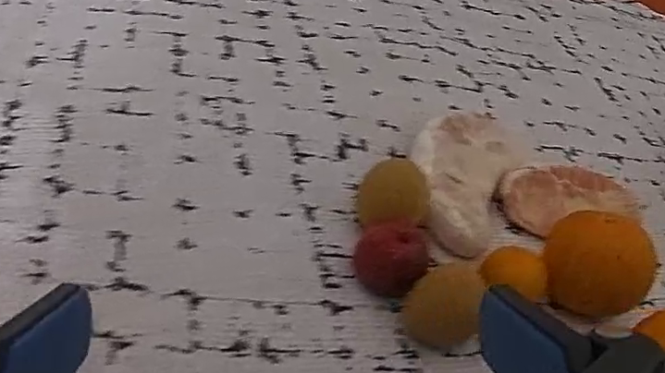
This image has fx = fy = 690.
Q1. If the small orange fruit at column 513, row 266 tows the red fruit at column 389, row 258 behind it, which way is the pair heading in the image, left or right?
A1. Right

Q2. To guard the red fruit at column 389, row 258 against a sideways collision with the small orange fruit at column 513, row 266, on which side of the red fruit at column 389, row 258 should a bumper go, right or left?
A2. Right

